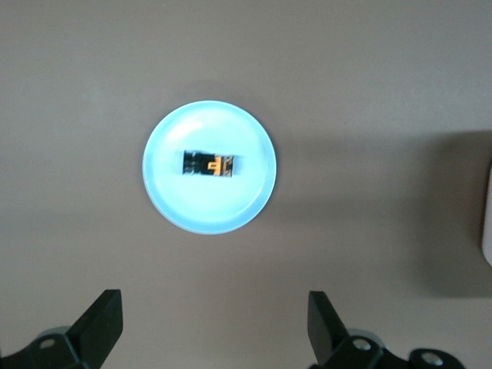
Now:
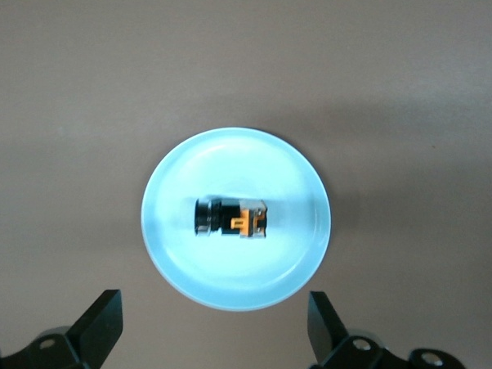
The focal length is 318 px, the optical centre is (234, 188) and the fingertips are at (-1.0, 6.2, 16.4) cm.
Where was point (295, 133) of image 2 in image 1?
[255, 109]
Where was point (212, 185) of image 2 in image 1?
[196, 142]
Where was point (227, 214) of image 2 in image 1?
[206, 159]
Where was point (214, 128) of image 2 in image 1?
[198, 102]
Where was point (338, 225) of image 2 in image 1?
[282, 173]
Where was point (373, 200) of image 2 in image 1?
[306, 157]
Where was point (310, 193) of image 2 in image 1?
[263, 151]
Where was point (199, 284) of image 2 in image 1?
[182, 214]
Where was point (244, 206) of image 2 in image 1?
[218, 154]
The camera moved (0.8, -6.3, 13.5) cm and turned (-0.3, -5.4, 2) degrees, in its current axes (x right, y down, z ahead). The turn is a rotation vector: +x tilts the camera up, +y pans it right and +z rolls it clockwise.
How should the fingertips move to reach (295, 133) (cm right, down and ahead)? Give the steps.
Match in image 1: (255, 109)
Lens distortion: small
Without the rotation = (255, 109) rotated by (0.3, 5.4, -2) degrees = (283, 105)
Disparity in y = 105 - 133 = -28 px
Pixels from centre = 105 - 188 = -83 px
Depth = (focal length × move down - pixels from centre × move ahead) / disparity = (318 × (-6.3) - (-83) × 13.5) / (-28) = (-2003.4 - (-1120.5)) / (-28) = -882.9 / (-28) = 31.5 cm
Right of the camera = (x - centre x) × depth / focal length = (295 - 234) × 31.5 / 318 = 6.0 cm
Down from the camera = (y - centre y) × depth / focal length = (133 - 188) × 31.5 / 318 = -5.4 cm
From the fingertips = (right, down, depth) - fingertips = (6.0, -5.4, 31.5) - (-1.0, 6.2, 16.4) = (7.0, -11.6, 15.1) cm
Is that point where the fingertips would close? no
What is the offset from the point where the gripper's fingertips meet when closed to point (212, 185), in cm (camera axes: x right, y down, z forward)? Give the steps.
Match in image 1: (196, 142)
Lens distortion: small
Without the rotation = (196, 142) rotated by (0.3, 5.4, -2) degrees = (225, 141)
Disparity in y = 141 - 185 = -44 px
Pixels from centre = 141 - 188 = -47 px
Depth = (focal length × move down - pixels from centre × move ahead) / disparity = (318 × (-6.3) - (-47) × 13.5) / (-44) = (-2003.4 - (-634.5)) / (-44) = -1368.9 / (-44) = 31.1 cm
Right of the camera = (x - centre x) × depth / focal length = (212 - 234) × 31.1 / 318 = -2.2 cm
Down from the camera = (y - centre y) × depth / focal length = (185 - 188) × 31.1 / 318 = -0.3 cm
From the fingertips = (right, down, depth) - fingertips = (-2.2, -0.3, 31.1) - (-1.0, 6.2, 16.4) = (-1.2, -6.5, 14.7) cm
Is that point where the fingertips would close? no
